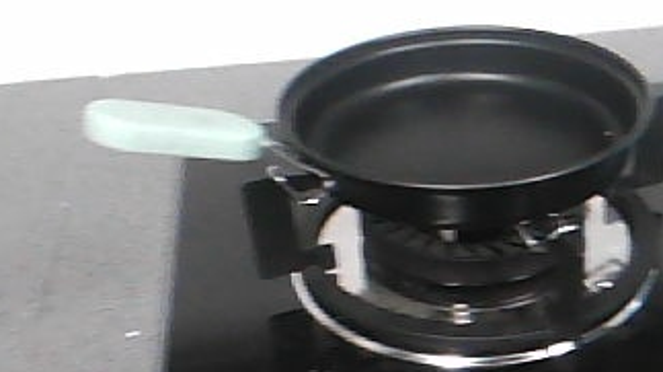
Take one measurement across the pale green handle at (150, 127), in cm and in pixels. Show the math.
True span ≈ 6.5 cm
Opposite edges: (82, 121), (266, 138)
Span in the image = √((266 - 82)² + (138 - 121)²) = 185 px
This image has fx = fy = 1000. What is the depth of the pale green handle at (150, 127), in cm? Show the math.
Depth = focal length · true span / span in the image = 1000 · 6.5 / 185 = 35.1 cm
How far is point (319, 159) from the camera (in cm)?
39.5
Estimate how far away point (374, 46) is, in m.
0.492
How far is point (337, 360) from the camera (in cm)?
43.4
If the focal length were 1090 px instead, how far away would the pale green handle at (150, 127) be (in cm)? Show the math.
Depth = focal length · true span / span in the image = 1090 · 6.5 / 185 = 38.3 cm
